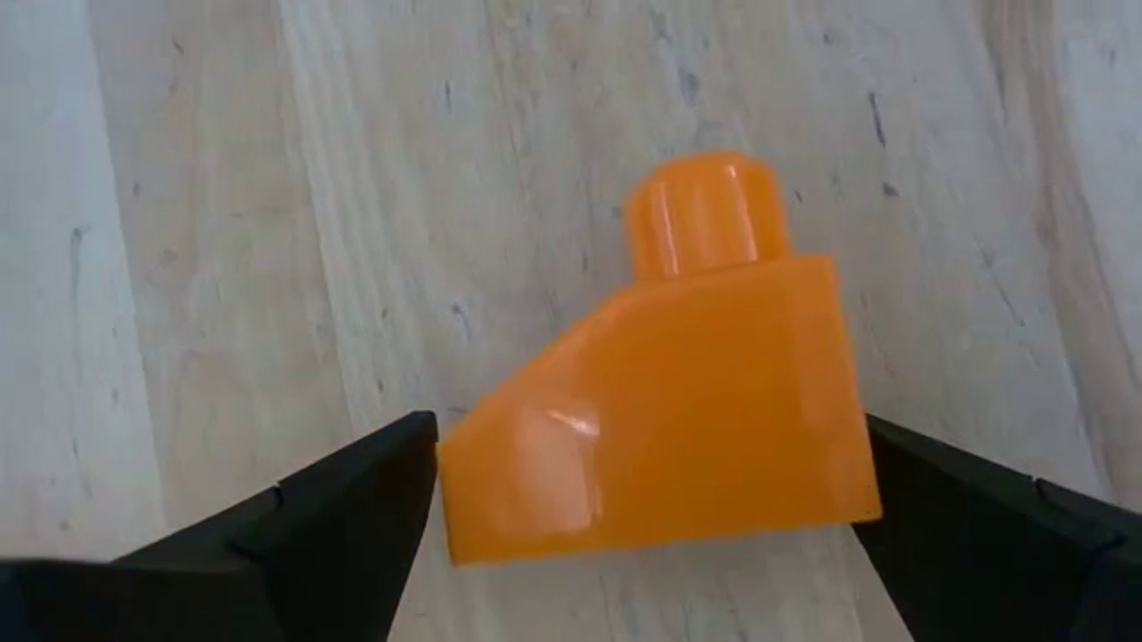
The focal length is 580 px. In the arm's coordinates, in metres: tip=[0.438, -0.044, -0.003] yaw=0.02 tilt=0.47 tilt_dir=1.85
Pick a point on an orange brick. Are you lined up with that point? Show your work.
Orange brick: pixel (670, 419)
Where the gripper would land: (629, 427)
Gap right in the picture ≈ 0.007 m
Gap up in the picture ≈ 0.003 m
Picture right, in the arm's axes = (cos(yaw), sin(yaw)) = (cos(0.02), sin(0.02)) = (1.000, 0.020)
Picture up, in the arm's axes = (-sin(yaw), cos(yaw)) = (-0.020, 1.000)
Move = gap right · picture right + gap up · picture up = 0.007 · (1.000, 0.020) + 0.003 · (-0.020, 1.000) = (0.007, 0.003) m
Goal = tip + move = (0.438, -0.044) + (0.007, 0.003) = (0.445, -0.041) m
Length of the move = √(0.007² + 0.003²) = 0.008 m
Lined up (within 0.02 m)? 0.008 < 0.02, so yes
